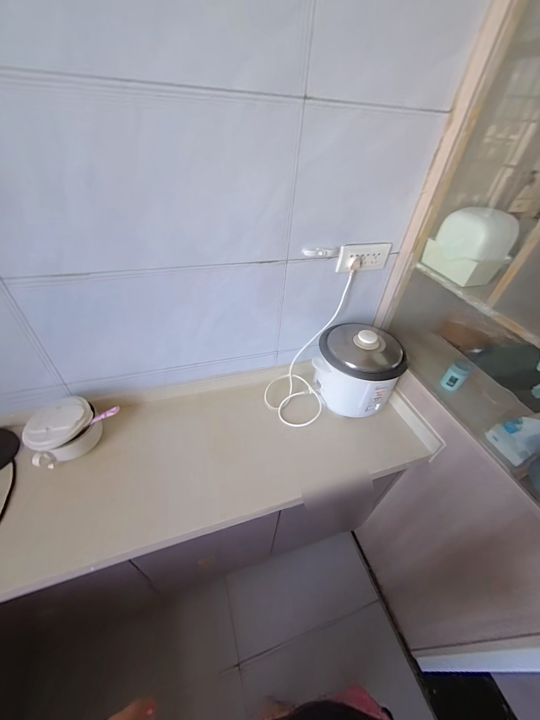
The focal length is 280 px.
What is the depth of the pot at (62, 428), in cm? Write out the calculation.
Opposite edges: (24, 446), (95, 411)
Actual size ≈ 20.0 cm
Size in pixels = √((95 - 24)² + (446 - 411)²) = 79 px
Distance from the camera = focal length · actual size / size in pixels = 280 · 20.0 / 79 = 70.9 cm
